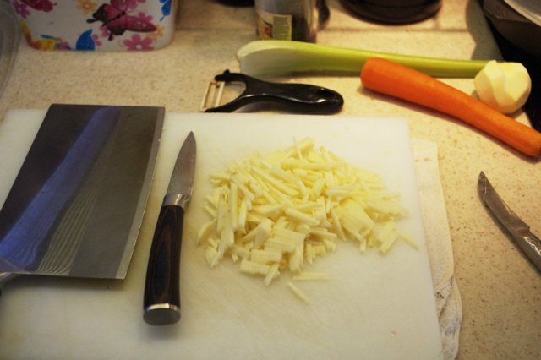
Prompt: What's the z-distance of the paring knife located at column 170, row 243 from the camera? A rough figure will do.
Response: about 63 cm

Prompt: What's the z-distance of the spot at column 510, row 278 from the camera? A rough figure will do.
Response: about 67 cm

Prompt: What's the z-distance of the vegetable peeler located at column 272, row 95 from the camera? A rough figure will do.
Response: about 79 cm

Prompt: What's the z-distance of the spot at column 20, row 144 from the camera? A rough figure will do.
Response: about 75 cm

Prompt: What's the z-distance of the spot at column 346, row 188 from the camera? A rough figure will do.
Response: about 66 cm

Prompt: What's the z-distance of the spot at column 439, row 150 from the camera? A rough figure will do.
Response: about 78 cm

